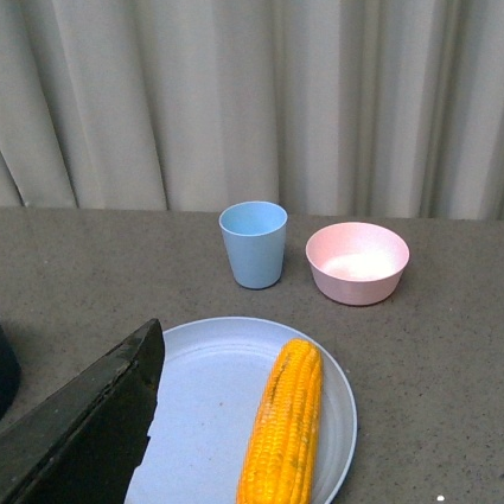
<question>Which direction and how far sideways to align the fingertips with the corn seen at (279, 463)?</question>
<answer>Left: 0.029 metres.</answer>
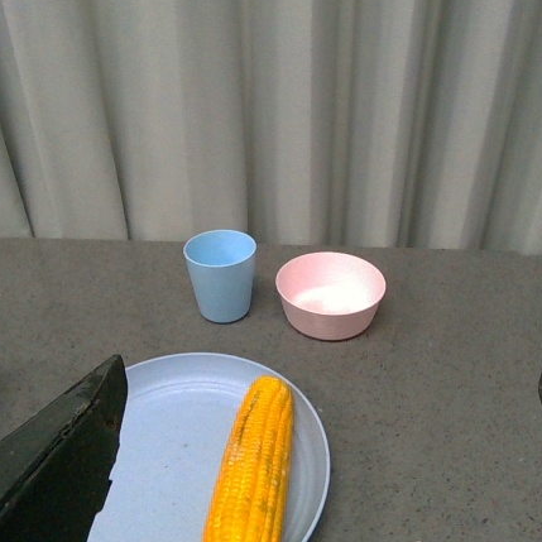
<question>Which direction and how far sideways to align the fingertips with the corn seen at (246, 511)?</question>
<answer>Left: 0.031 metres.</answer>
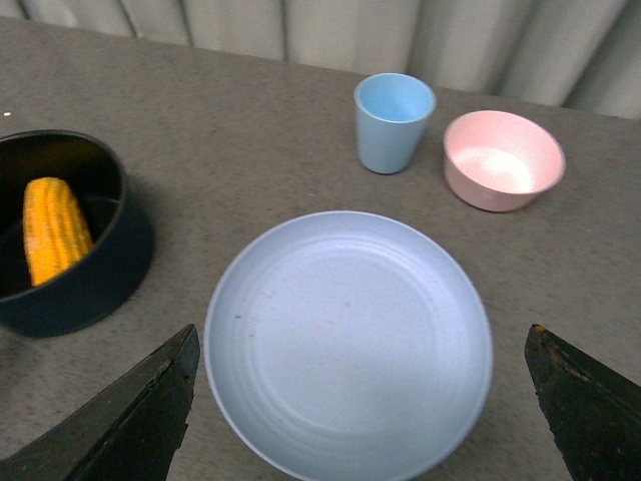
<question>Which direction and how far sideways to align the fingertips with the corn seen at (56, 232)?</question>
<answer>Left: 0.238 metres.</answer>
